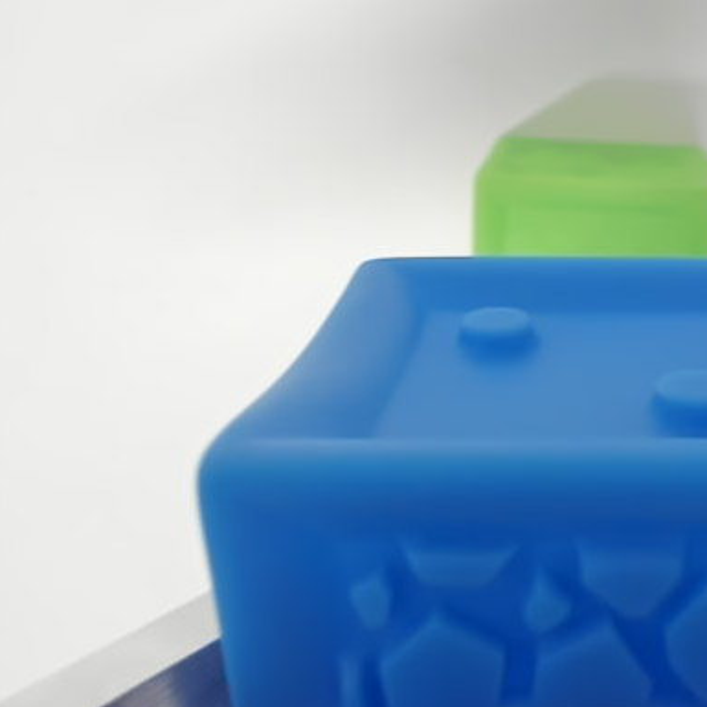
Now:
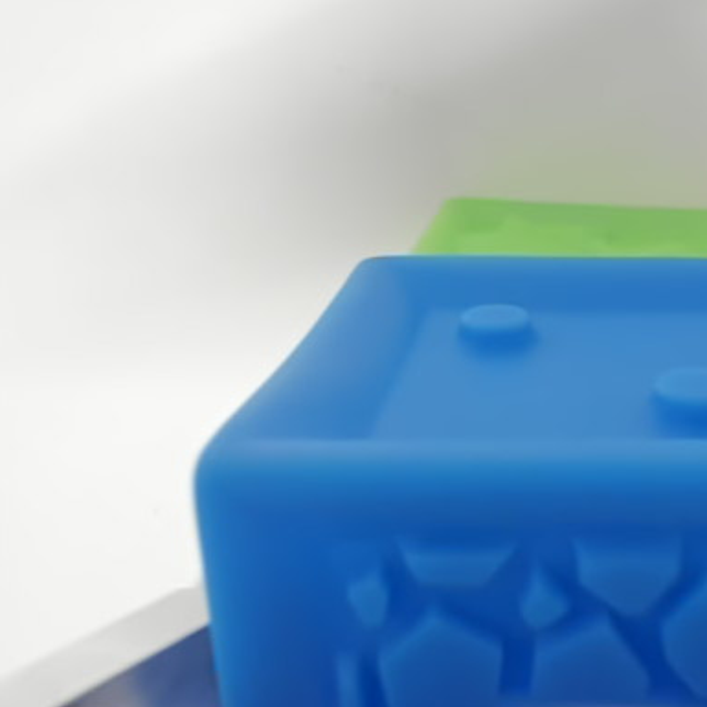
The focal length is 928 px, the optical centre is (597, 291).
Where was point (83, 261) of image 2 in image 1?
[253, 177]
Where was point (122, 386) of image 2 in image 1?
[274, 265]
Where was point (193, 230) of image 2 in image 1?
[328, 156]
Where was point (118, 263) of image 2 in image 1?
[276, 179]
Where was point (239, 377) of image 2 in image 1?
[355, 259]
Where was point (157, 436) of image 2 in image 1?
[296, 301]
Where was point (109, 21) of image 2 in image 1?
[279, 14]
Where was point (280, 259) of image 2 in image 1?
[385, 177]
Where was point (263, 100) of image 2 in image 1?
[379, 68]
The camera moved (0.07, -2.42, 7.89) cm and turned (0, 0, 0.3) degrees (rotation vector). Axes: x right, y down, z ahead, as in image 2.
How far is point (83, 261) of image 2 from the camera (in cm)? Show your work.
Same point in image 1: (253, 177)
Lens distortion: small
Corrected for the turn = (253, 177) rotated by (0, 0, -0.3) degrees = (252, 179)
Disparity in x = 252 − 83 = 169 px
Pixels from centre = 252 − 597 = -345 px
Depth = (focal length × move right − pixels from centre × move ahead) / disparity = (928 × 0.07 − (-345) × 7.89) / 169 = (64.96 − (-2722.05)) / 169 = 2787.01 / 169 = 16.5 cm
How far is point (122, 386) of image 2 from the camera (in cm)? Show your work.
Same point in image 1: (274, 265)
Lens distortion: small
Corrected for the turn = (274, 265) rotated by (0, 0, -0.3) degrees = (274, 267)
Disparity in x = 274 − 122 = 152 px
Pixels from centre = 274 − 597 = -323 px
Depth = (focal length × move right − pixels from centre × move ahead) / disparity = (928 × 0.07 − (-323) × 7.89) / 152 = (64.96 − (-2548.47)) / 152 = 2613.43 / 152 = 17.2 cm
